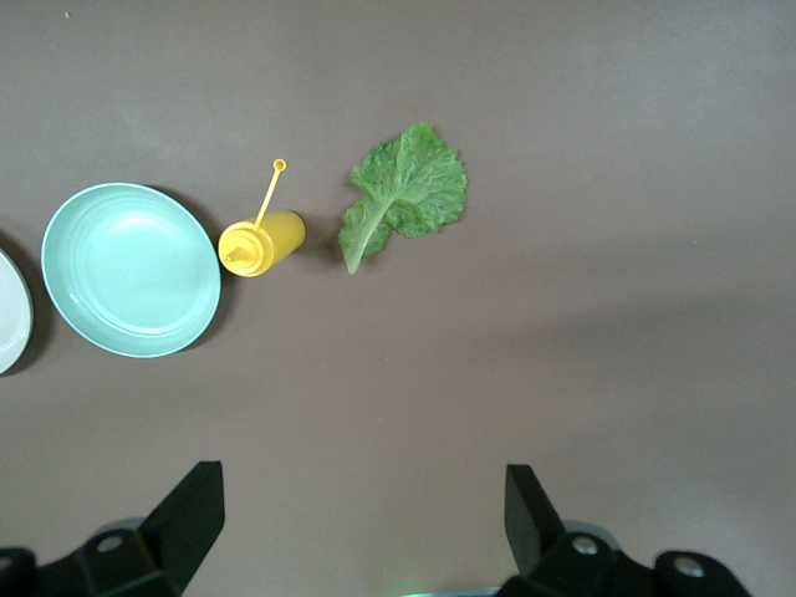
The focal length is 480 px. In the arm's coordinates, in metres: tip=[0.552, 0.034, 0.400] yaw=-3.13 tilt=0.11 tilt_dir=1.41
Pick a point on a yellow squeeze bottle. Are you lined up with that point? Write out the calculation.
Yellow squeeze bottle: pixel (263, 243)
Spot straight below the gripper: (394, 275)
Offset right in the picture ≈ -0.106 m
Offset up in the picture ≈ 0.053 m
Picture right, in the arm's axes = (cos(yaw), sin(yaw)) = (cos(-3.13), sin(-3.13)) = (-1.000, -0.012)
Picture up, in the arm's axes = (-sin(yaw), cos(yaw)) = (0.012, -1.000)
Move = offset right × picture right + offset up × picture up = -0.106 × (-1.000, -0.012) + 0.053 × (0.012, -1.000) = (0.107, -0.052) m
New position = tip + move = (0.552, 0.034) + (0.107, -0.052) = (0.659, -0.018) m
Distance to move = √(0.107² + (-0.052)²) = 0.119 m
Lined up (within 0.02 m)? 0.119 ≥ 0.02, so no
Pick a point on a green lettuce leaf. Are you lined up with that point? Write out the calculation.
Green lettuce leaf: pixel (407, 192)
Spot straight below the gripper: (394, 275)
Offset right in the picture ≈ 0.016 m
Offset up in the picture ≈ 0.093 m
Picture right, in the arm's axes = (cos(yaw), sin(yaw)) = (cos(-3.13), sin(-3.13)) = (-1.000, -0.012)
Picture up, in the arm's axes = (-sin(yaw), cos(yaw)) = (0.012, -1.000)
Move = offset right × picture right + offset up × picture up = 0.016 × (-1.000, -0.012) + 0.093 × (0.012, -1.000) = (-0.015, -0.093) m
New position = tip + move = (0.552, 0.034) + (-0.015, -0.093) = (0.537, -0.059) m
Distance to move = √((-0.015)² + (-0.093)²) = 0.094 m
Lined up (within 0.02 m)? 0.094 ≥ 0.02, so no
